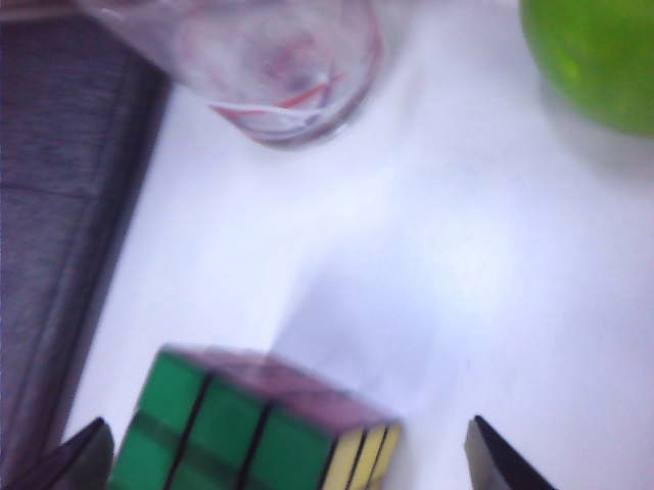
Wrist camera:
1. Which is more close to camera, pixel (302, 229) or pixel (319, 437)?
pixel (319, 437)
2. What's nearer the camera in this picture, pixel (98, 154) or pixel (287, 317)?
pixel (287, 317)
3. Estimate the distance from the camera to pixel (431, 393).
15.4 centimeters
4. Guess how far pixel (512, 421) is from the lens.
14.3 centimeters
